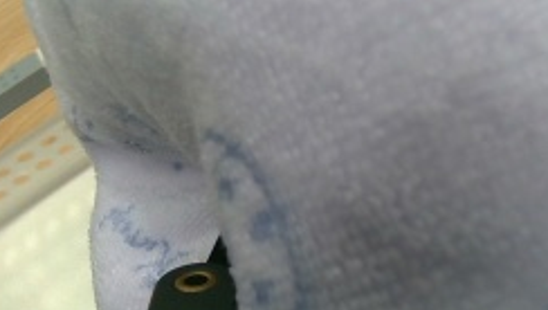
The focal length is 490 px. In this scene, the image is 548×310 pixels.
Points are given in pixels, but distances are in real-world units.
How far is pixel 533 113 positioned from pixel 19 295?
1.052ft

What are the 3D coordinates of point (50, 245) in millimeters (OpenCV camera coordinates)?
(-131, 55, 304)

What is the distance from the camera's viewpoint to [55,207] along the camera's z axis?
30.9 centimetres

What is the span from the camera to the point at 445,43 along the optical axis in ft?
0.15

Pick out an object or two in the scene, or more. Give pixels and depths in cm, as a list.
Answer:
- towel (421, 151): 4.8 cm

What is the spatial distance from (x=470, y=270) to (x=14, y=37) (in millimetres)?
354

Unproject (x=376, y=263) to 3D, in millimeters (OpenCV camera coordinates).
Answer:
(11, 12, 52)

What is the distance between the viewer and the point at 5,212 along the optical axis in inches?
11.99

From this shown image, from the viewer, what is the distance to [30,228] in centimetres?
30.9

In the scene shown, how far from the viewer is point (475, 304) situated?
0.158ft

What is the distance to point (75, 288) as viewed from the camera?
0.29 metres

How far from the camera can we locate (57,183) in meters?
0.31

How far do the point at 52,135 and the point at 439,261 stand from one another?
0.868 feet

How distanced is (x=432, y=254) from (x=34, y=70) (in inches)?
9.16

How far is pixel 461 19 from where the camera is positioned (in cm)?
4.5
